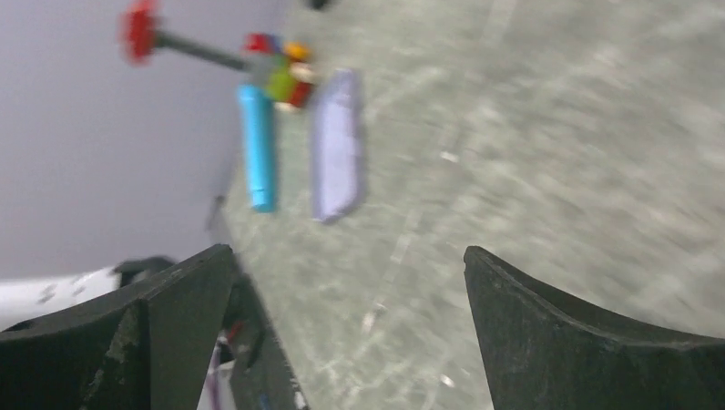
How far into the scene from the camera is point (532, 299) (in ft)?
0.301

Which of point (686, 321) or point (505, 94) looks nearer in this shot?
point (686, 321)

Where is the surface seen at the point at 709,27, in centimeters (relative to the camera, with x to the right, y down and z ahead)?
(14.2, -7.3, 16.0)

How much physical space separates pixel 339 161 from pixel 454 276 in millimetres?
187

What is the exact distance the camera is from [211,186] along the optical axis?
2.481ft

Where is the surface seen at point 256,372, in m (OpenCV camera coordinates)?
(-0.124, 0.195, 0.459)

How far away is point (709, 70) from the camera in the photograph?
158 mm

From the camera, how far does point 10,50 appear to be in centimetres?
55.5

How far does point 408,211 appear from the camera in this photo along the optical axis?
295 mm

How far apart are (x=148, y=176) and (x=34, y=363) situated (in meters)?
0.724

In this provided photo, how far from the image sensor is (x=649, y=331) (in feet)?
0.235

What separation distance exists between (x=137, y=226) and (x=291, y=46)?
45.4 centimetres

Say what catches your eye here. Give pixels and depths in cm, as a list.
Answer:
- lavender case (337,147): 39.9 cm

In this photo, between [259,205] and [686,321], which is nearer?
[686,321]

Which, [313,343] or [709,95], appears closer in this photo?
[709,95]

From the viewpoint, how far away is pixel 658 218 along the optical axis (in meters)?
0.162

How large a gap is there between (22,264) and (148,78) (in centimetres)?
38.1

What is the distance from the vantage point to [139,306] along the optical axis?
0.088m
